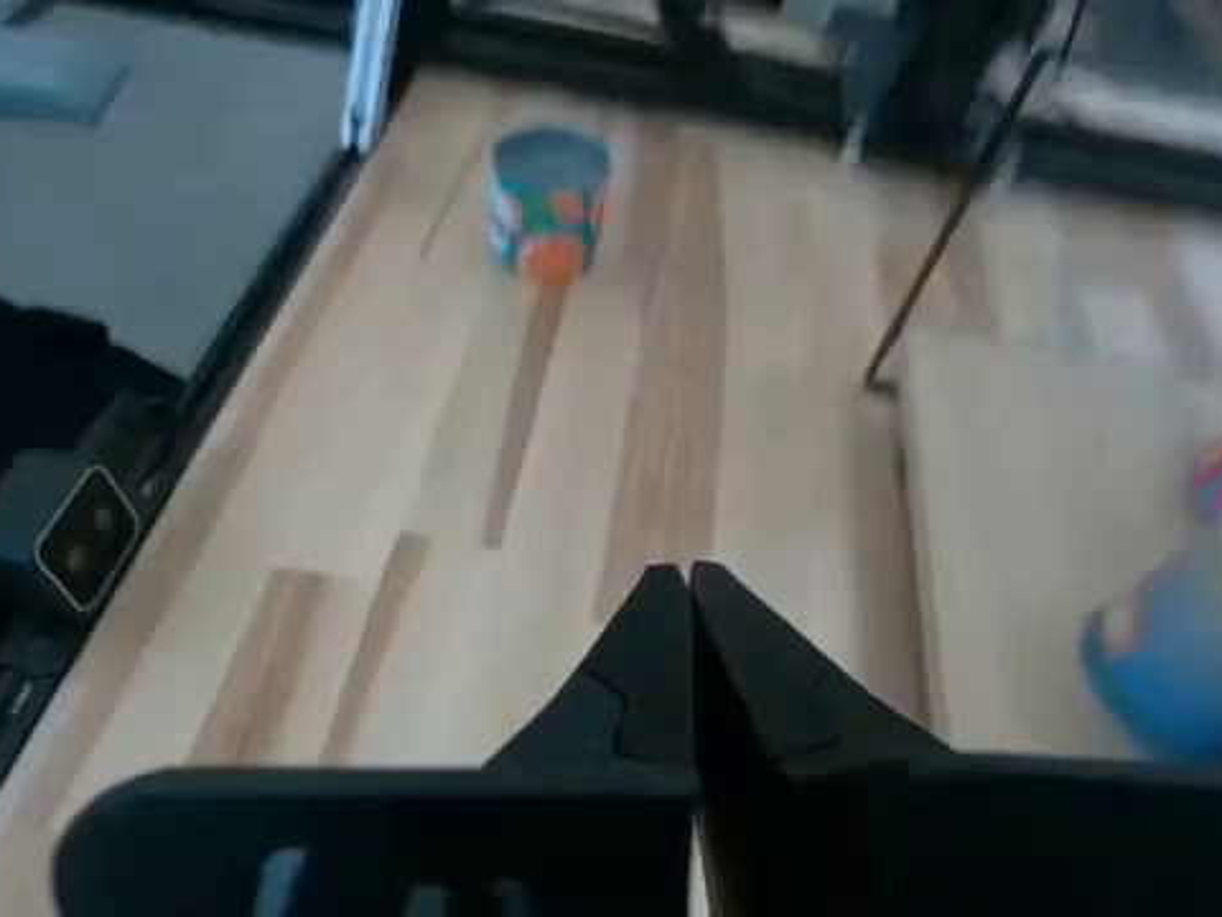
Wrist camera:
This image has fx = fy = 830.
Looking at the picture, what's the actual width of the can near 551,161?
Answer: 5.7 cm
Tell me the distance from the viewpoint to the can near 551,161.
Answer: 43.3 cm
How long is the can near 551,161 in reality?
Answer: 8.1 cm
